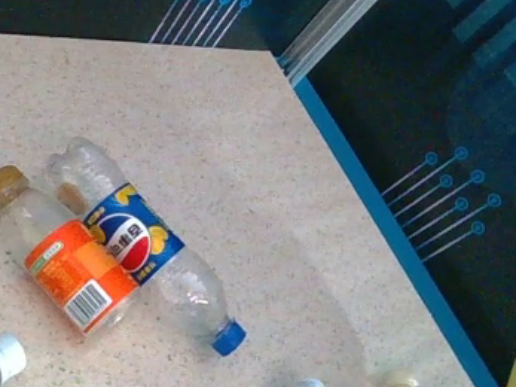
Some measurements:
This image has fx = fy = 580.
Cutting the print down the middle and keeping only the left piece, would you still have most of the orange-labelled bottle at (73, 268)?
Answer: yes
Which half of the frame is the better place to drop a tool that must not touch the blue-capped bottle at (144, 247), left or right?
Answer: right
